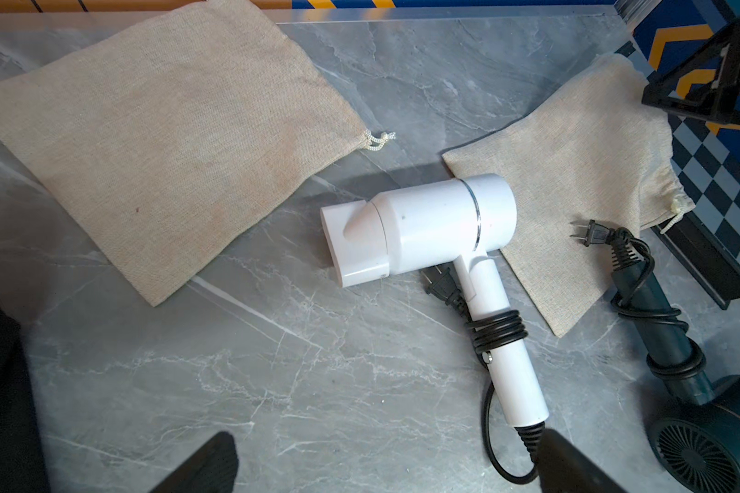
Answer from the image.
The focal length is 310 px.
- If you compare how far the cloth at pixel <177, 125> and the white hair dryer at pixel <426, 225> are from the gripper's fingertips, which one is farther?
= cloth
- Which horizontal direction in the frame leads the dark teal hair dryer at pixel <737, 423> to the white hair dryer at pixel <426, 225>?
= left
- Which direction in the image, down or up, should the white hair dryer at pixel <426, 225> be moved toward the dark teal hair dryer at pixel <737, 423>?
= down
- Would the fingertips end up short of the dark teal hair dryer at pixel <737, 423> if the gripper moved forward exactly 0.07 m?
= yes
